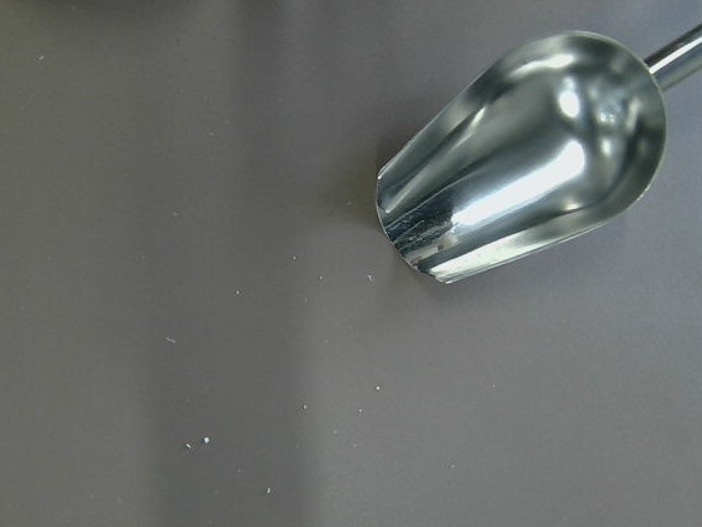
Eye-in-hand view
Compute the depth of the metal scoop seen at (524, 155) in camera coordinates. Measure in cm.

Around 28.9 cm

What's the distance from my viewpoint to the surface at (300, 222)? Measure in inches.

Around 12.7 in

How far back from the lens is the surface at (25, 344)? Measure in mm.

Around 331 mm

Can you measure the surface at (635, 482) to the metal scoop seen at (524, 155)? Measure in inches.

Around 7.6 in

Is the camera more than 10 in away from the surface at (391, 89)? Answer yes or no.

Yes

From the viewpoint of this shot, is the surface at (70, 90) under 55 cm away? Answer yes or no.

Yes

